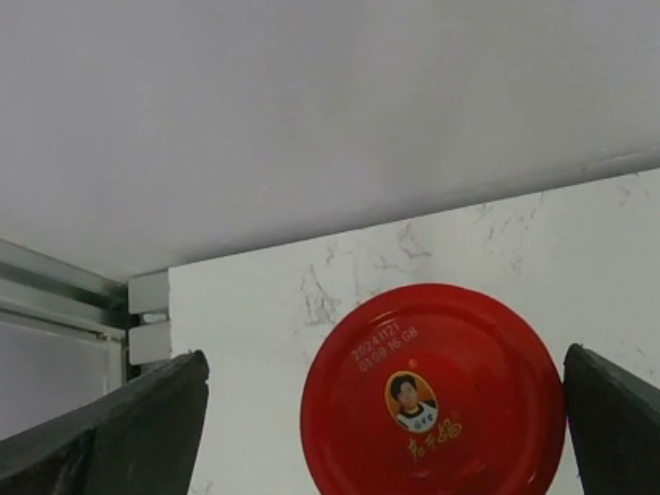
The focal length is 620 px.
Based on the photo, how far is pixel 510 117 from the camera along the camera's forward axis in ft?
0.796

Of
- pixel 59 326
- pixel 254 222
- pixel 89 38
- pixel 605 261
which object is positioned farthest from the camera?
pixel 59 326

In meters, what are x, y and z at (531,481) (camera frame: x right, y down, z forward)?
(0.046, 0.054, 0.135)

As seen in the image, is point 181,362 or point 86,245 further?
point 86,245

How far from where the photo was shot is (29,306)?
0.325 metres

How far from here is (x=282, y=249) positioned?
1.079 ft

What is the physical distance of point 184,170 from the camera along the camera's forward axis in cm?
26.3

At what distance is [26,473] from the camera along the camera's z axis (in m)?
0.082

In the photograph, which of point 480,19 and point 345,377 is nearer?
point 345,377

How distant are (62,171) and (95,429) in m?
0.183

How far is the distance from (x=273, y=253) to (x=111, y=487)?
232 mm

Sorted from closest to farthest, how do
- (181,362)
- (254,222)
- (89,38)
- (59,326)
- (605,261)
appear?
(181,362), (89,38), (605,261), (254,222), (59,326)

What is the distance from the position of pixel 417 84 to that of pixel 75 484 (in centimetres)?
17.2

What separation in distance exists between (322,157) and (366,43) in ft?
0.234

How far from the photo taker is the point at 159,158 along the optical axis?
0.254 meters

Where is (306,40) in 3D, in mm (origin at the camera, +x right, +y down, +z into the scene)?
(-7, -63, 195)

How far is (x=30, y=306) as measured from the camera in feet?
1.069

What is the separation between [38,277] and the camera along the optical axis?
32.9 cm

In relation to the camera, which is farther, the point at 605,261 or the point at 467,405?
the point at 605,261

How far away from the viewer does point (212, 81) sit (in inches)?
8.30

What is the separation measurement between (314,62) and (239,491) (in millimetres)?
203

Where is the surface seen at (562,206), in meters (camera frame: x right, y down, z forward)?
(0.110, -0.019, 0.284)

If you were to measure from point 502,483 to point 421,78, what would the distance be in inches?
5.45
